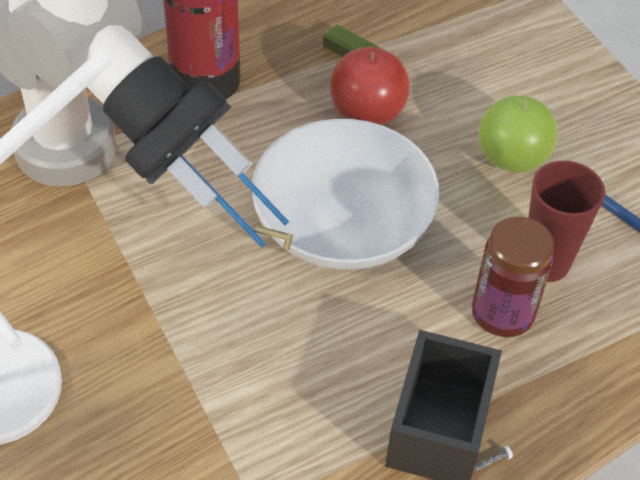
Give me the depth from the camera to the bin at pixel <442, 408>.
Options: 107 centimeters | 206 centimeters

107 centimeters

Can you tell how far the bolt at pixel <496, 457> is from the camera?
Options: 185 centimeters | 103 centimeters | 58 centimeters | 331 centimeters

103 centimeters

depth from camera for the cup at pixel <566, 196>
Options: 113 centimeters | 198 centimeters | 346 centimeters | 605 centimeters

113 centimeters

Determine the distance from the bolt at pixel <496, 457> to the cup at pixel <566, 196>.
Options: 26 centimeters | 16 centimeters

26 centimeters

